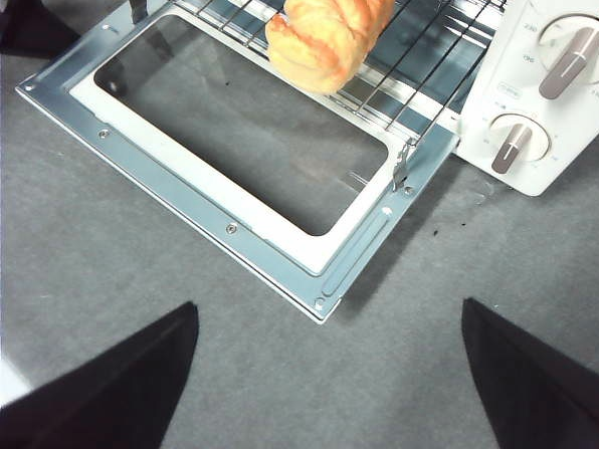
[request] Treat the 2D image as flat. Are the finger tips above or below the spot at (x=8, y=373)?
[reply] above
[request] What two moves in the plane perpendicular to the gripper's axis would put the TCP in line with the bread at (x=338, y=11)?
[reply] right 0.4cm, up 8.2cm
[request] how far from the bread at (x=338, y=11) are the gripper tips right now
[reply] roughly 19.7cm
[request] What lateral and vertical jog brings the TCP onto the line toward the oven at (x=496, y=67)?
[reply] right 9.1cm, up 5.3cm
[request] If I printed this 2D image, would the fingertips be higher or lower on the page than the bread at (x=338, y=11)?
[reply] lower
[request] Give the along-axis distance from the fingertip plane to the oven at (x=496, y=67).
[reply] roughly 15.6cm
